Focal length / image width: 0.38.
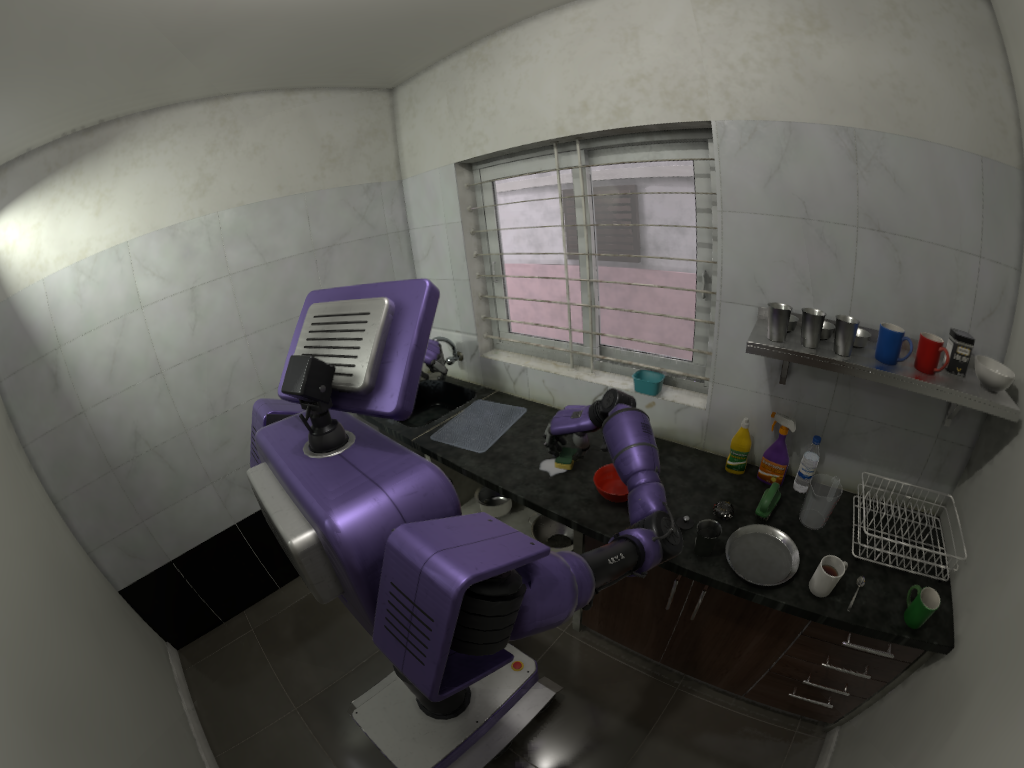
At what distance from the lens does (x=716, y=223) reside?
3.765ft

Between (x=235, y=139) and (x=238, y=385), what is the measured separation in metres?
1.167

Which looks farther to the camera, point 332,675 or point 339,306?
point 332,675

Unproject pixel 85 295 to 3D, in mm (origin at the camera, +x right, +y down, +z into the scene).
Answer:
(-1748, -363, 861)

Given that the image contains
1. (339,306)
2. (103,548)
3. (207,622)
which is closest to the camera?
(339,306)

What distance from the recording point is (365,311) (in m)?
0.625

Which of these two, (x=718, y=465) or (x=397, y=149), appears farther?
(x=397, y=149)

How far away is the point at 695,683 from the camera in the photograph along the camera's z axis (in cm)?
117.5

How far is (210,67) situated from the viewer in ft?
2.625

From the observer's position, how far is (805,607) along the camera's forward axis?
695mm

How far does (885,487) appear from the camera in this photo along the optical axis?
0.891m

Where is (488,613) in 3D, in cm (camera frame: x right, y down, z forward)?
(-2.9, 28.1, 41.8)

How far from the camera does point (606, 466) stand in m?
1.296

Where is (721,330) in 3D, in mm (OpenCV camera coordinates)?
(714, -182, 1184)

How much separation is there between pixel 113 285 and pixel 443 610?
1.810 metres

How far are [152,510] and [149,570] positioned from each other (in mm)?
362

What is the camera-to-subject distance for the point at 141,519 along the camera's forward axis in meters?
1.168

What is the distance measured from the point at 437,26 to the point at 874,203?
5.480ft

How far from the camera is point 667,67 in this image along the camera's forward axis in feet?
2.947

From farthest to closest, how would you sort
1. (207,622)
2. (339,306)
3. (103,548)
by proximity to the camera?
(207,622)
(103,548)
(339,306)

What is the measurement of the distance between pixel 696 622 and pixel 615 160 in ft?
5.666

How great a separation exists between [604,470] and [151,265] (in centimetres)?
202.2

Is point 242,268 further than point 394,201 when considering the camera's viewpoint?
No
